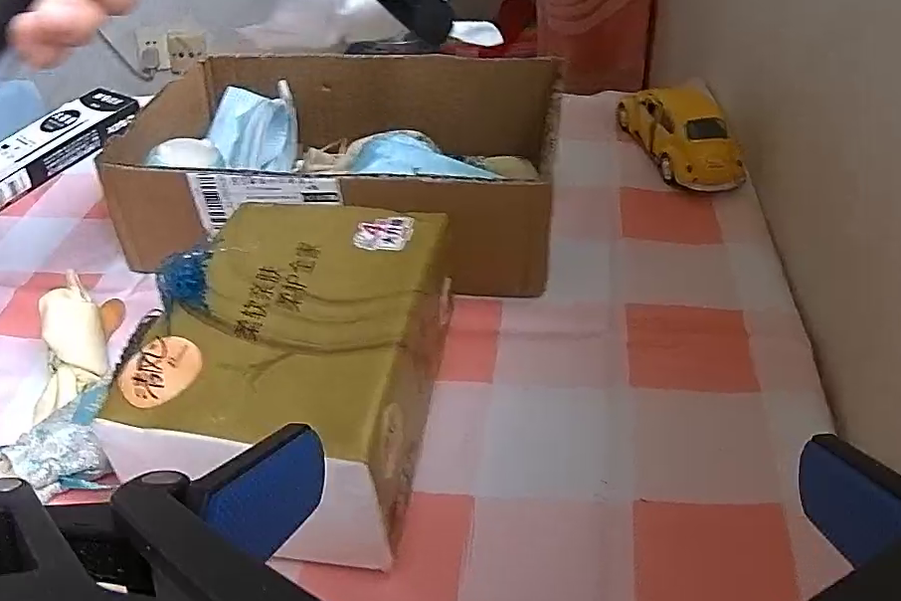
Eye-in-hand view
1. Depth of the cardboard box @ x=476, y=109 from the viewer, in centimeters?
42.6 centimeters.
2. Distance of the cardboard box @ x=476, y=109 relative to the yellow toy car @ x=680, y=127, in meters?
0.120 meters.
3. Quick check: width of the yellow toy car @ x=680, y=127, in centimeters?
5.0 centimeters.
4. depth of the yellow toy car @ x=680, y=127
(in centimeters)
43.1 centimeters.
